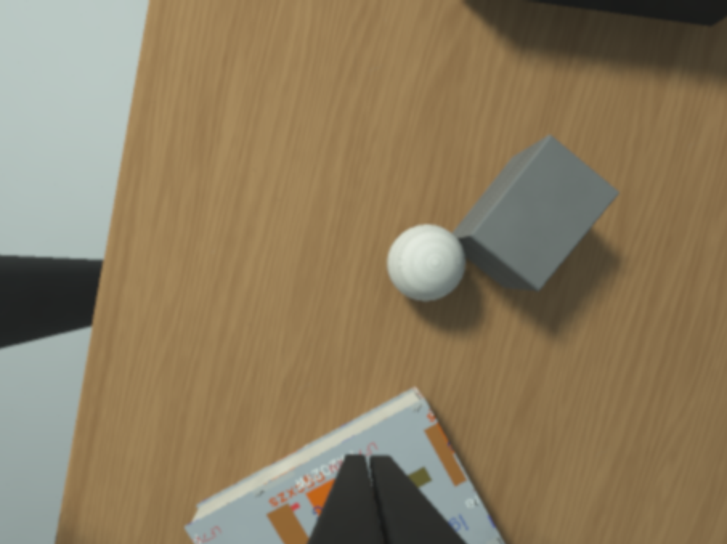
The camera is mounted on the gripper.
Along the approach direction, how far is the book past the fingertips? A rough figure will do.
Approx. 126 mm
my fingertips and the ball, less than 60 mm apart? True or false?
False
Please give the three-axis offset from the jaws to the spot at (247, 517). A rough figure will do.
Left 61 mm, down 91 mm, forward 126 mm
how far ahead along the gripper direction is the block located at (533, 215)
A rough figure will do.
Approx. 105 mm
